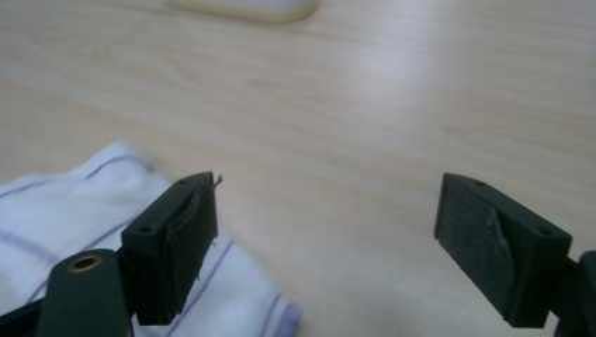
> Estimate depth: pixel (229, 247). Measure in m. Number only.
0.16
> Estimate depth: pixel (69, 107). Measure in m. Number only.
0.24
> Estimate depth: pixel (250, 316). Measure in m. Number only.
0.14
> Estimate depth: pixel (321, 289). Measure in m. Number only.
0.14
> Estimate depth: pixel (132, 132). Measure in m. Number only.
0.22
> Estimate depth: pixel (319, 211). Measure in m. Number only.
0.16
